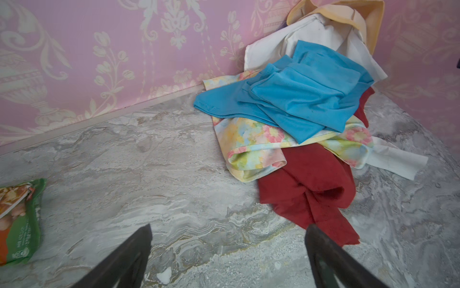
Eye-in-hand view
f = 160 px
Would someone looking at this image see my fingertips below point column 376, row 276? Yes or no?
no
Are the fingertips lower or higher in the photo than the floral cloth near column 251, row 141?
lower
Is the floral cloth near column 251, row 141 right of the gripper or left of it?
right
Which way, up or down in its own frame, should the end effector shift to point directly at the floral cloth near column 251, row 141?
down
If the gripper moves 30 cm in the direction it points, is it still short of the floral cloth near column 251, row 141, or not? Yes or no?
no
